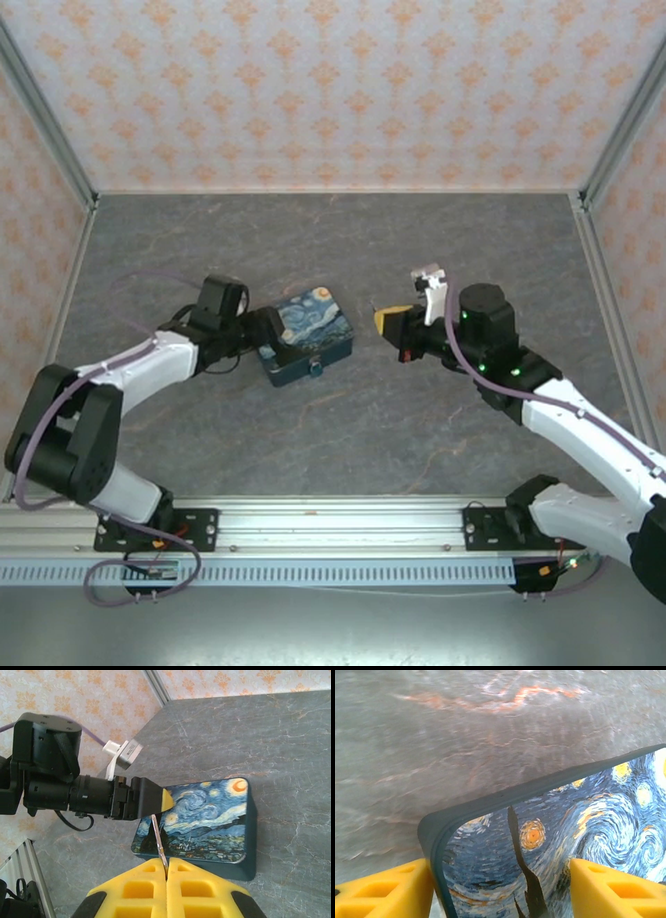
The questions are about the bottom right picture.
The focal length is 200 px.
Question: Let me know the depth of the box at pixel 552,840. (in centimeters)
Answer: 8.9 cm

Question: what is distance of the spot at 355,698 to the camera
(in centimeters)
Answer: 12.0 cm

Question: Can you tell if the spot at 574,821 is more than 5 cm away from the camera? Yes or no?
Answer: yes

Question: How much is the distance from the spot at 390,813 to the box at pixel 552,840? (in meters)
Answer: 0.099 m

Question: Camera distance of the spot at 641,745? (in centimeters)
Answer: 25.8 cm

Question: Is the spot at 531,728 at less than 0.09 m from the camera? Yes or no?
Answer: no

